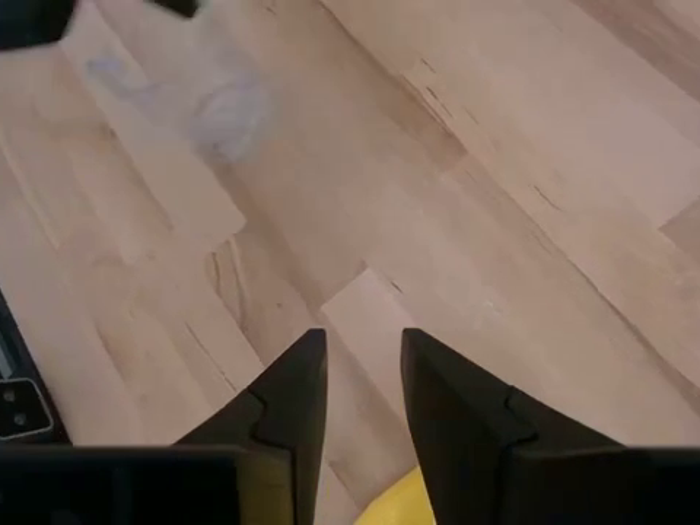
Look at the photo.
<question>Give the lateral move that would center the gripper on the yellow cloth near 403,503. Use a full sentence.</question>
<answer>For the fingers to line up with the yellow cloth near 403,503, the hand should shift 3.0 cm to the right.</answer>
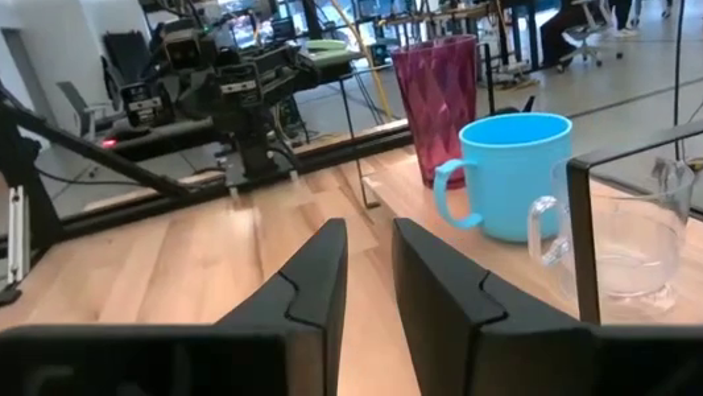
<question>Give the lateral move that would center the gripper on the blue cup near 503,160. Use a full sentence.</question>
<answer>For the fingers to line up with the blue cup near 503,160, the hand should shift 11.7 cm to the right.</answer>
